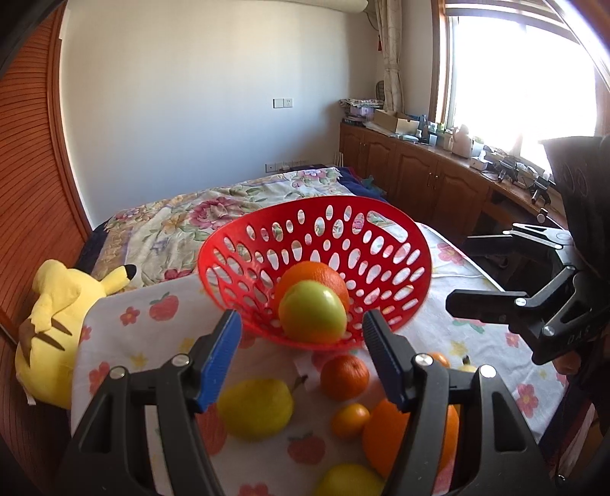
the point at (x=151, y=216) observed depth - 0.986 metres
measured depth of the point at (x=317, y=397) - 0.203 metres
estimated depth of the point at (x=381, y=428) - 0.125 metres
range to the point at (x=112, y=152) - 1.311 metres
